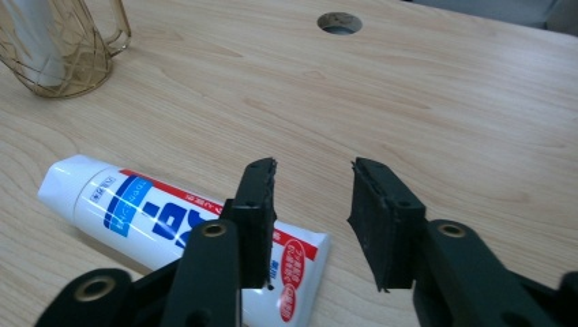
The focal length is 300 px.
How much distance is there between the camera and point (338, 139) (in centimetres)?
22.1

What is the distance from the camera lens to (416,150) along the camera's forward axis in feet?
0.71

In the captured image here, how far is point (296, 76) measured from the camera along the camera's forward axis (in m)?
0.27

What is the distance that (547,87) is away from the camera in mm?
259

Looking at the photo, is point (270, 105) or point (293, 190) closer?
point (293, 190)

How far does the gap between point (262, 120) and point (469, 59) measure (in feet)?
0.70

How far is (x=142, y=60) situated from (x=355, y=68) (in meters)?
0.20

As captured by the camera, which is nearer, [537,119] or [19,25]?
[19,25]

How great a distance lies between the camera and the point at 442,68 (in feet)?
0.90

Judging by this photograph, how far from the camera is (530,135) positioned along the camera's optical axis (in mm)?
224

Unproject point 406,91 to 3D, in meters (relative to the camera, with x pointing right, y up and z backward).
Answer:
(0.102, 0.062, -0.255)

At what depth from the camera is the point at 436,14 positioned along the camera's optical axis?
0.34 m

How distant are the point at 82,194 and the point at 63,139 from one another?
0.10 m

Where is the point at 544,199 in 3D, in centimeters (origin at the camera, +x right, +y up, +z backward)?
(16.6, -2.4, -19.1)

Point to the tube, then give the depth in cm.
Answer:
(137, 210), 14.7 cm

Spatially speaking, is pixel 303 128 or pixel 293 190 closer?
pixel 293 190

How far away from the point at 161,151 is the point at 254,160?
0.07m

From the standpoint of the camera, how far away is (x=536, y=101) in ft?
0.81
